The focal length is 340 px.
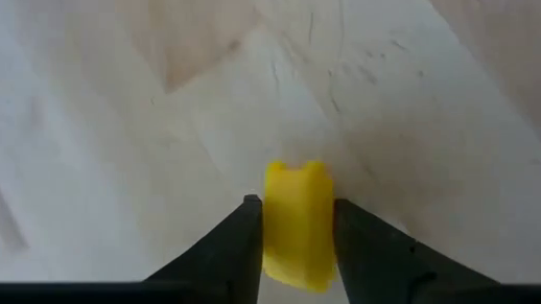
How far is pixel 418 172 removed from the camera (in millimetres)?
102

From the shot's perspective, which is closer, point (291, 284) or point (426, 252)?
point (426, 252)

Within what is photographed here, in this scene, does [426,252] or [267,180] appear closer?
[426,252]

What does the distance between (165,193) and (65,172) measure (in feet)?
0.145

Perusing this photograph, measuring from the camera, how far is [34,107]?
0.134 m

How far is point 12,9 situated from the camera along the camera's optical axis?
136 mm

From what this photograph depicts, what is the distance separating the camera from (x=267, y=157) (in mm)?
112

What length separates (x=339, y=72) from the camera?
0.351 feet

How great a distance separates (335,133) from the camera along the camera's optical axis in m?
0.107

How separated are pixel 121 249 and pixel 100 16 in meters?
0.088

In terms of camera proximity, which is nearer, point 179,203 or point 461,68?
point 461,68

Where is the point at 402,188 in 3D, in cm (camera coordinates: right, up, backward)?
(4.0, -1.1, -10.2)

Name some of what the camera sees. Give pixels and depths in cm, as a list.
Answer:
- yellow tape roll (298, 221): 9.6 cm
- wooden table (432, 119): 10.1 cm

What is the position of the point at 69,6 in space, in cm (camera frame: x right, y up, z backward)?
(-7.8, 5.7, -13.0)

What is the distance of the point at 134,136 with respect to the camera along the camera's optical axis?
12.3 cm

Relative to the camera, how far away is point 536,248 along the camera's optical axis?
95mm

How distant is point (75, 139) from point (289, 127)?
8.4 centimetres

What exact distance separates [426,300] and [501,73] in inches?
2.95
